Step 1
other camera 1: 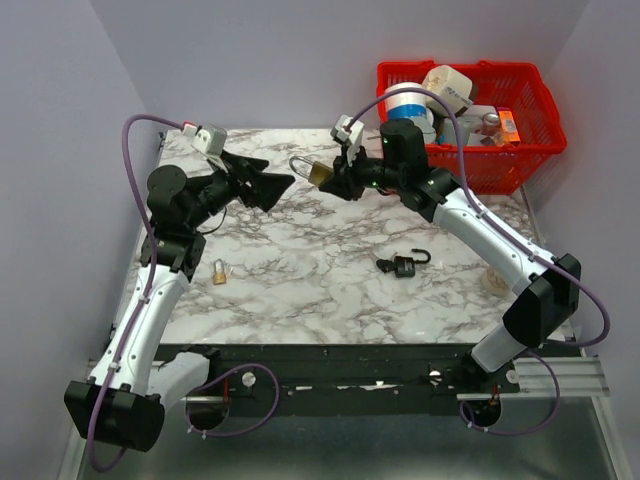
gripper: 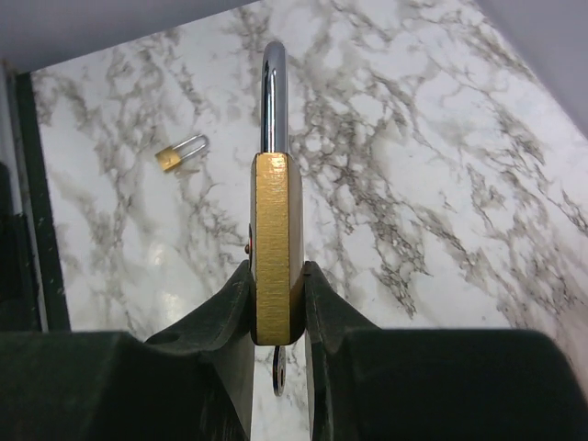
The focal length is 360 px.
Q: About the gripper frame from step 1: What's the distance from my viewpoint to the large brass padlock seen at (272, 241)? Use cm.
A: Relative to the camera, the large brass padlock seen at (272, 241) sits at a depth of 9.5 centimetres.
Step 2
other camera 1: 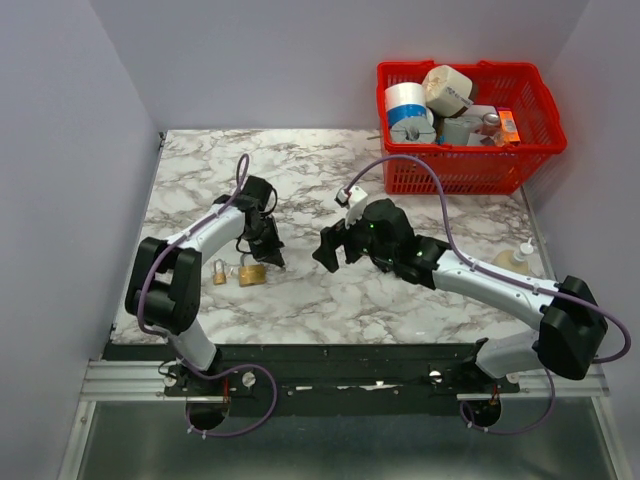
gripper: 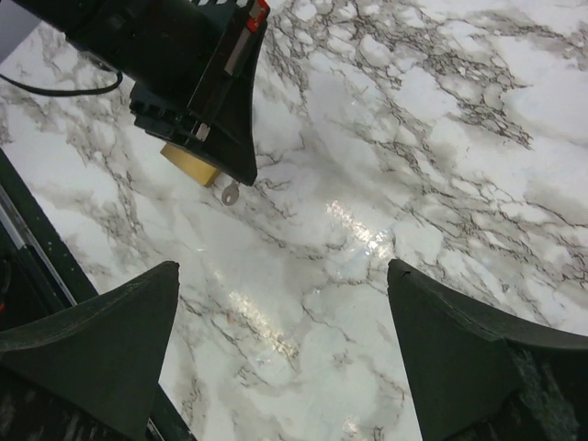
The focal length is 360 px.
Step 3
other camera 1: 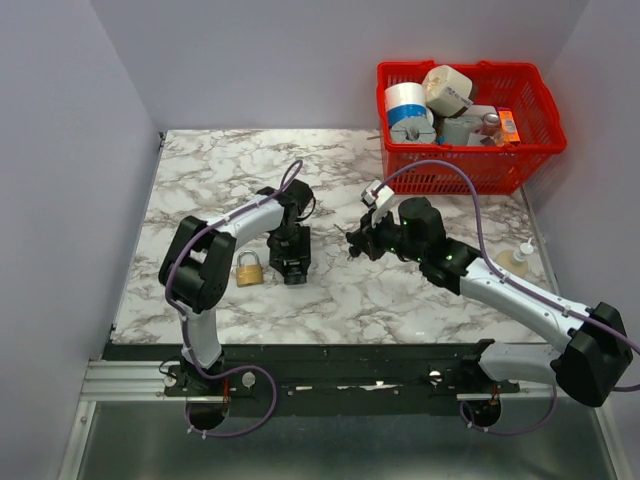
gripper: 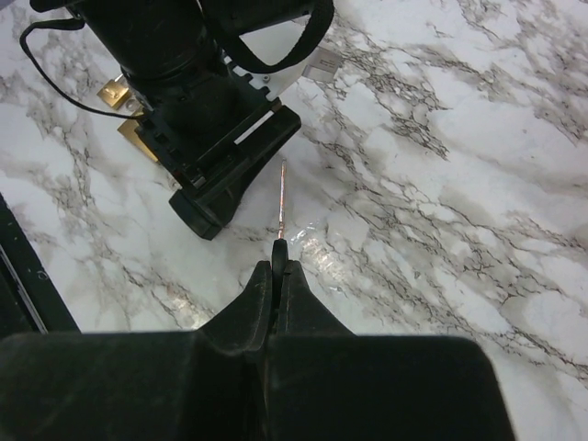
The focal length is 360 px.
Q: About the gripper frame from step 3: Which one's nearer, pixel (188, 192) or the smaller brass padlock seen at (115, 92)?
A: Of the smaller brass padlock seen at (115, 92) and pixel (188, 192), the one nearer the lens is pixel (188, 192).
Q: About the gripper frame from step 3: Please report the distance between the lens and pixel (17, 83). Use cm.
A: Looking through the camera, pixel (17, 83) is about 44.4 centimetres away.
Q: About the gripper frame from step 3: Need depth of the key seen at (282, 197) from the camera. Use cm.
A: The distance from the camera to the key seen at (282, 197) is 35.4 centimetres.
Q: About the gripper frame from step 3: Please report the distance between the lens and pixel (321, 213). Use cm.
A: Pixel (321, 213) is at a depth of 35.0 centimetres.
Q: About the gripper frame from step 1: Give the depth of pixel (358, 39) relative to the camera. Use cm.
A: Pixel (358, 39) is at a depth of 56.1 centimetres.
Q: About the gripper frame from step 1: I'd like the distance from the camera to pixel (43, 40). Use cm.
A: The distance from the camera to pixel (43, 40) is 56.0 centimetres.
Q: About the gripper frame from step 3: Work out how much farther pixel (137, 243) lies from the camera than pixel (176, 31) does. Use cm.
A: Measured from the camera, pixel (137, 243) sits behind pixel (176, 31) by 17.8 centimetres.
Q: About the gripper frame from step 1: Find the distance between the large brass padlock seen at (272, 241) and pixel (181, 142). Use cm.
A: Measured in 3D, the distance from the large brass padlock seen at (272, 241) to pixel (181, 142) is 45.3 centimetres.
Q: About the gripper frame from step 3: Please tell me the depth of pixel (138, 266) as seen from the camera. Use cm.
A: The camera sees pixel (138, 266) at a depth of 35.5 centimetres.
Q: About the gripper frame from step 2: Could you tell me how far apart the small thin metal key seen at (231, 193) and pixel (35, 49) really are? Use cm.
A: Pixel (35, 49) lies at a distance from the small thin metal key seen at (231, 193) of about 35.8 centimetres.
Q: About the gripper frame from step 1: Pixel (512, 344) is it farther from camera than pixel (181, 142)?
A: Nope.
